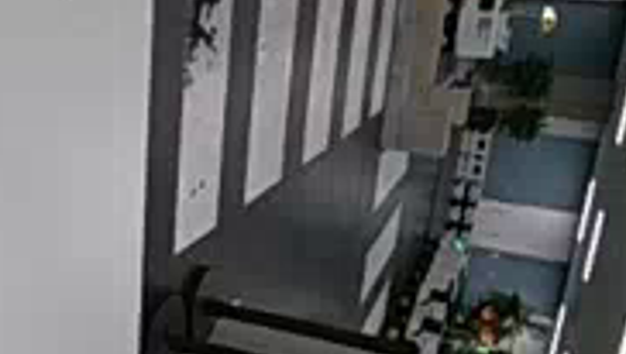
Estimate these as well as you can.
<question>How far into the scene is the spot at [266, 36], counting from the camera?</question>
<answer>Depth: 3315mm.</answer>
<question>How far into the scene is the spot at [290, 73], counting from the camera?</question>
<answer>Depth: 3791mm.</answer>
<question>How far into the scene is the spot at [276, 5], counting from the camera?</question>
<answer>Depth: 3380mm.</answer>
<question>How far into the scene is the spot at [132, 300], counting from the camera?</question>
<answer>Depth: 712mm.</answer>
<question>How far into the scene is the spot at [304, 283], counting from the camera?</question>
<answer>Depth: 4894mm.</answer>
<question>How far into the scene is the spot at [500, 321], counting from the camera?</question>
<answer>Depth: 11282mm.</answer>
